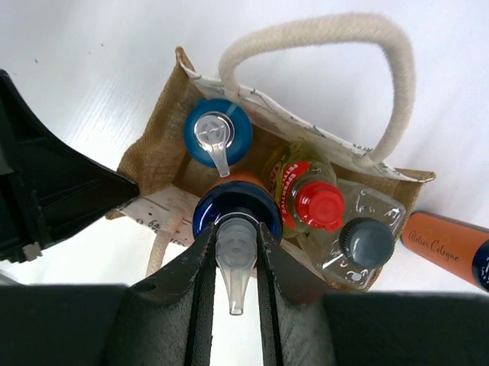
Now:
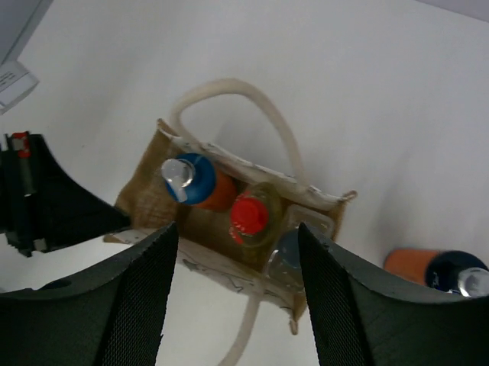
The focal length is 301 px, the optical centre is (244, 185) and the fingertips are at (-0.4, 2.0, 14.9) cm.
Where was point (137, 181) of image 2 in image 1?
[148, 138]
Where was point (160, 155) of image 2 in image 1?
[176, 100]
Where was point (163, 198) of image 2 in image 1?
[172, 152]
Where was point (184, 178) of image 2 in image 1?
[225, 141]
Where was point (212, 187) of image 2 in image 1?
[247, 146]
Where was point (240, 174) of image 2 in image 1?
[274, 128]
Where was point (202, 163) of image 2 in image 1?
[236, 115]
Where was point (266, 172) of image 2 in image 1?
[326, 138]
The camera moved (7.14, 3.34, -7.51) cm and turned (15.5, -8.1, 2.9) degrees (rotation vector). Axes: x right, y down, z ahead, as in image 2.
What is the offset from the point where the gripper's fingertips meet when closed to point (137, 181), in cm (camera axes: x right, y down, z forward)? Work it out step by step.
Match in image 1: (148, 138)
Lens distortion: small
With the camera's turn undone = (148, 138) rotated by (-15.5, 8.1, -2.9) degrees = (193, 224)
Disparity in x = 193 - 137 = 56 px
Pixels from centre = 193 - 244 = -51 px
Depth = (focal length * move right - pixels from centre * move ahead) / disparity = (301 * 7.14 - (-51) * (-7.51)) / 56 = (2149.14 - 383.01) / 56 = 1766.13 / 56 = 31.5 cm
Right of the camera = (x - centre x) * depth / focal length = (137 - 244) * 31.5 / 301 = -11.2 cm
Down from the camera = (y - centre y) * depth / focal length = (181 - 185) * 31.5 / 301 = -0.4 cm
Offset = (right, down, depth) - fingertips = (-11.2, -0.4, 31.5) - (-0.4, 2.0, 14.9) = (-10.8, -2.4, 16.6) cm
Between the fingers? no
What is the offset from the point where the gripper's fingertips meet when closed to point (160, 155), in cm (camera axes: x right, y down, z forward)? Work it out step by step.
Match in image 1: (176, 100)
Lens distortion: small
With the camera's turn undone = (176, 100) rotated by (-15.5, 8.1, -2.9) degrees = (220, 187)
Disparity in x = 220 - 160 = 60 px
Pixels from centre = 220 - 244 = -24 px
Depth = (focal length * move right - pixels from centre * move ahead) / disparity = (301 * 7.14 - (-24) * (-7.51)) / 60 = (2149.14 - 180.24) / 60 = 1968.9 / 60 = 32.8 cm
Right of the camera = (x - centre x) * depth / focal length = (160 - 244) * 32.8 / 301 = -9.2 cm
Down from the camera = (y - centre y) * depth / focal length = (155 - 185) * 32.8 / 301 = -3.3 cm
Offset = (right, down, depth) - fingertips = (-9.2, -3.3, 32.8) - (-0.4, 2.0, 14.9) = (-8.8, -5.3, 17.9) cm
Between the fingers? no
